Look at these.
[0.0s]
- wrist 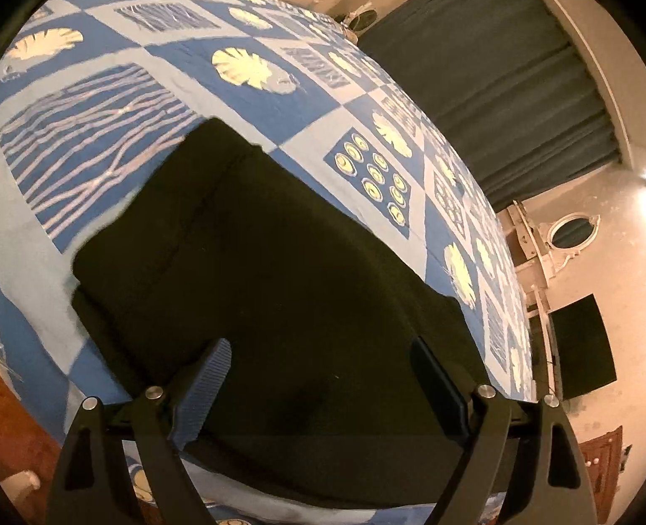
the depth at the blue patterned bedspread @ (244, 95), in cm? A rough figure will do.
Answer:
23 cm
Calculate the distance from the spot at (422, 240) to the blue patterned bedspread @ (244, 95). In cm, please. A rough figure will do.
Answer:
30 cm
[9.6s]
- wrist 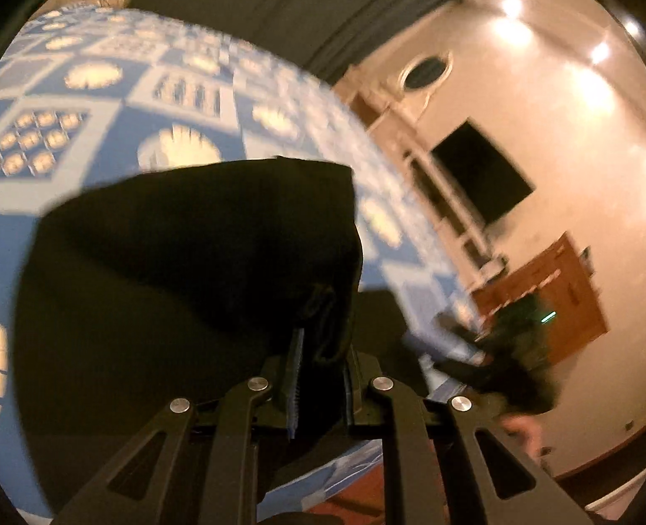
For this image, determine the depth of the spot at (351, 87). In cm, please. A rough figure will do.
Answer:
236 cm
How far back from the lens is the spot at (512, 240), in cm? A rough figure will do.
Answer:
151 cm
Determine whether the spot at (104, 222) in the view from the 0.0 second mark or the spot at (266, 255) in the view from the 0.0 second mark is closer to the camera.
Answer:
The spot at (104, 222) in the view from the 0.0 second mark
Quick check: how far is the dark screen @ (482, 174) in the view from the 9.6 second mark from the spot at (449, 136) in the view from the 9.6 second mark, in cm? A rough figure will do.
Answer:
47 cm
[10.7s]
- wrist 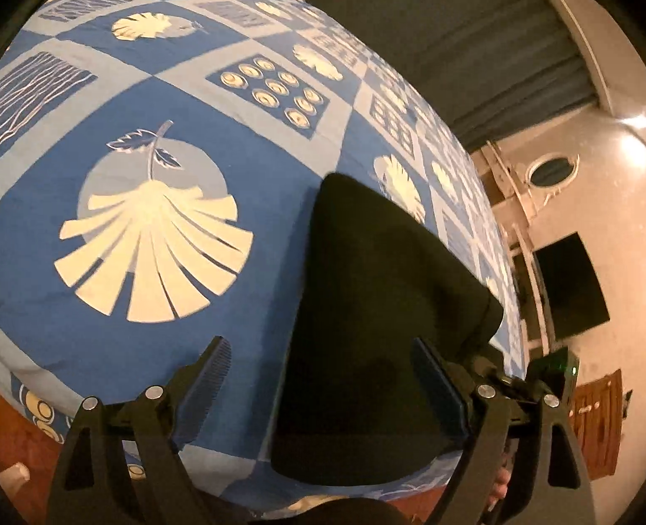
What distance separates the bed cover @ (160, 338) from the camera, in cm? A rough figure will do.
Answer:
11 cm
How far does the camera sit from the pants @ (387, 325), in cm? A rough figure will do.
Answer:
16 cm
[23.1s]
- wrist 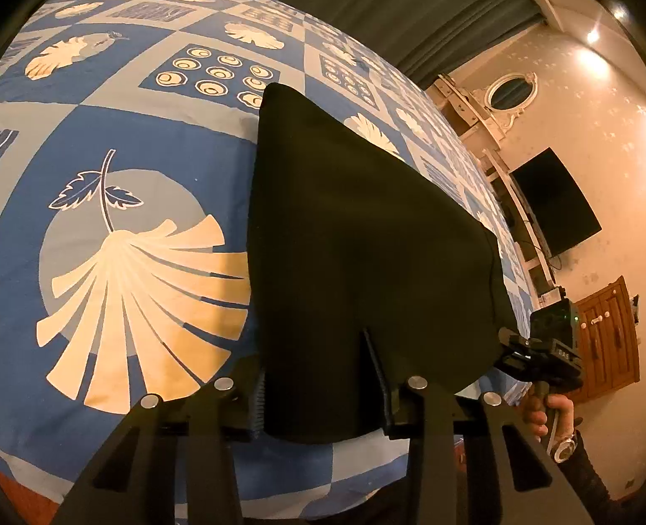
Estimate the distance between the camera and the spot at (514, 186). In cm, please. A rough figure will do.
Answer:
160 cm
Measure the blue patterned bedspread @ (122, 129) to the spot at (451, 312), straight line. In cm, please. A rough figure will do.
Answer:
28 cm
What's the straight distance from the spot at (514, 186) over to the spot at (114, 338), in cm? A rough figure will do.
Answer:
235 cm
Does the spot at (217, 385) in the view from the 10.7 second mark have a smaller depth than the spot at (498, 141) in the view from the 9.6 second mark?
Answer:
Yep
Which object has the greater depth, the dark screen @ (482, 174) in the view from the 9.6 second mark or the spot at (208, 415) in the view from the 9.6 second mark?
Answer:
The dark screen @ (482, 174) in the view from the 9.6 second mark
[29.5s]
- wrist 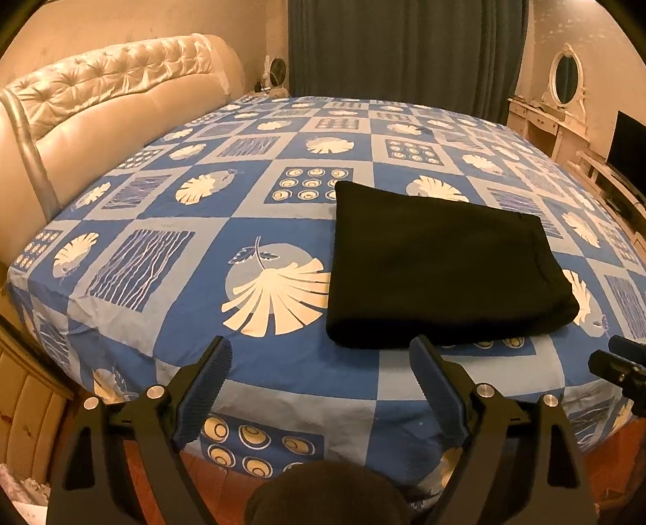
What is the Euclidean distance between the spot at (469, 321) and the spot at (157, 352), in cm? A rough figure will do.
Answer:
30 cm
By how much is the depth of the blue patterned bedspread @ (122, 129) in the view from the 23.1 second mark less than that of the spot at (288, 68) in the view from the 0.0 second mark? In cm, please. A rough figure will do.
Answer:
21 cm
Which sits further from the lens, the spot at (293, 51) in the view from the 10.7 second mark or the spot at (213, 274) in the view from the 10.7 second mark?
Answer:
The spot at (293, 51) in the view from the 10.7 second mark
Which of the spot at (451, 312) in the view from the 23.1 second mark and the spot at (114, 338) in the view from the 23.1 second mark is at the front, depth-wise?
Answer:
The spot at (114, 338) in the view from the 23.1 second mark
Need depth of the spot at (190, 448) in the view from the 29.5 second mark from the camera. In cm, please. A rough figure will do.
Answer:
21 cm
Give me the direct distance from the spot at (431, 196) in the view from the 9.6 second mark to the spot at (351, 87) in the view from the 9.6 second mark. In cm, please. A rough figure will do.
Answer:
164 cm
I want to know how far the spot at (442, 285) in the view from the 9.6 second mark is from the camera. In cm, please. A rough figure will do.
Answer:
61 cm
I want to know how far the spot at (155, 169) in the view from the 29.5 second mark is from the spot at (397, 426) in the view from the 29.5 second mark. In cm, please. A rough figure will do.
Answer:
79 cm
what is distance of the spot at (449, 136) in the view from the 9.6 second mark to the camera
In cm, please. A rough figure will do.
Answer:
174 cm
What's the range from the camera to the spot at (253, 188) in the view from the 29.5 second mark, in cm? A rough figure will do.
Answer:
45 cm
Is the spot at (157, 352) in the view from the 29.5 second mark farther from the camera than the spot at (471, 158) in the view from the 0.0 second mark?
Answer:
Nope
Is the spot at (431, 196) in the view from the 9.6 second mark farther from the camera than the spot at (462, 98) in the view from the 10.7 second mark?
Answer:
Nope
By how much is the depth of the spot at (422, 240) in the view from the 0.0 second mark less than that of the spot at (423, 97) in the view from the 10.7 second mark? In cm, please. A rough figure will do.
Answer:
196 cm
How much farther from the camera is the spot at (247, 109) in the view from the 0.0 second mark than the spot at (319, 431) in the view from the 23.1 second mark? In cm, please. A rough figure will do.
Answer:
13 cm
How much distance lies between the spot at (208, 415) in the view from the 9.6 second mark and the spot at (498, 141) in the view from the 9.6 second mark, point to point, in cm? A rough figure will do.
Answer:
237 cm
